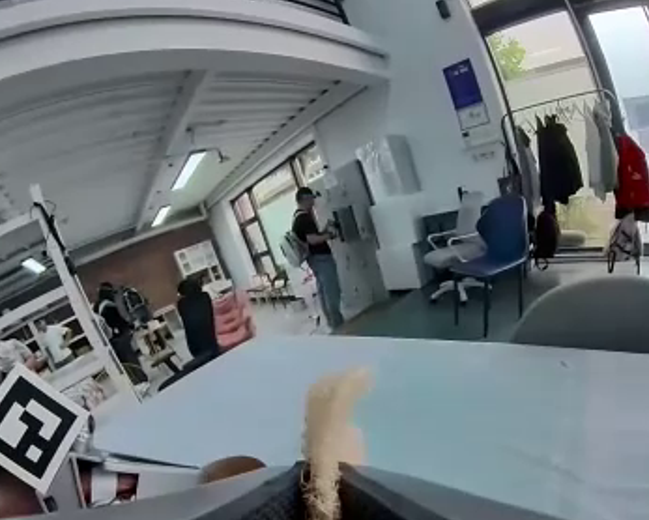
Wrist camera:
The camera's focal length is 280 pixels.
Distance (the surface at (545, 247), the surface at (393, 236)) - 59.1in
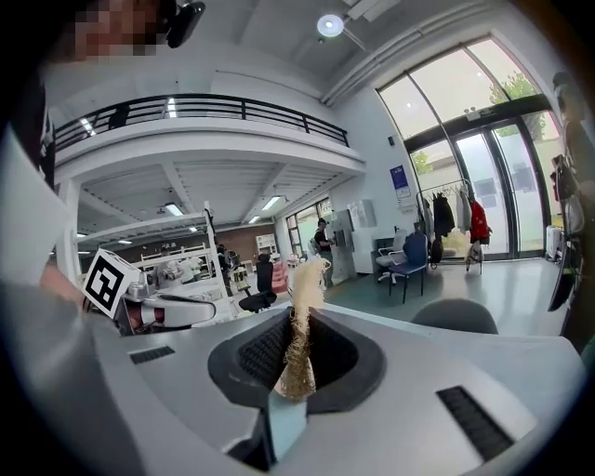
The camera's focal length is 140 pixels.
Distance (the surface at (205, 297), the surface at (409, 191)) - 168.9in
